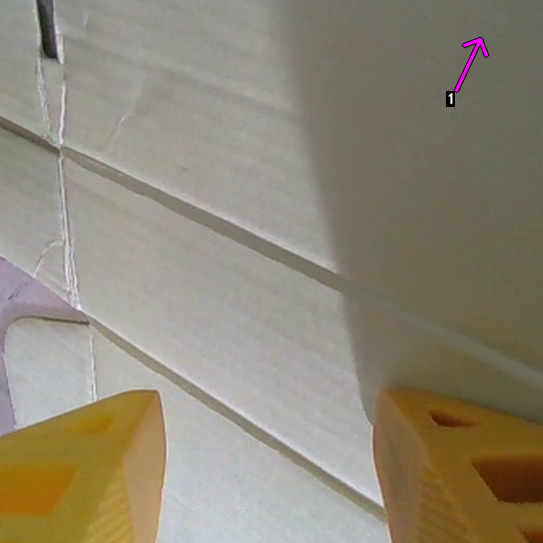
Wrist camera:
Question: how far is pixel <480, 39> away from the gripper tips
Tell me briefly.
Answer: Around 2.4 in, I'd say.

